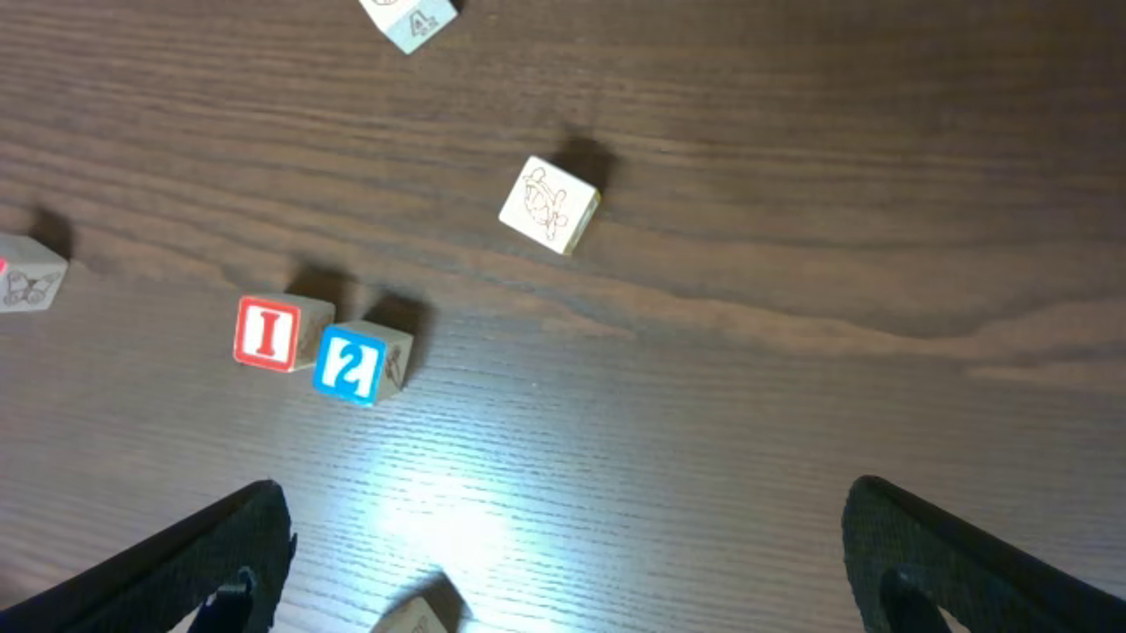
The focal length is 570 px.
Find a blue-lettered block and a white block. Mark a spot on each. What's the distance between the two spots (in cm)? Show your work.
Blue-lettered block: at (365, 349), depth: about 24.5 cm
White block: at (553, 201), depth: about 22.9 cm
Offset across the image: about 10.1 cm
Depth offset = 24.5 - 22.9 = 1.6 cm
Straight-line distance = sqrt(offset across the image^2 + depth offset^2) = sqrt(10.1^2 + 1.6^2) = 10.2 cm
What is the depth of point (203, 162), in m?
0.285
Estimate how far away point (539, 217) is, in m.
0.230
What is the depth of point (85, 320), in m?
0.302
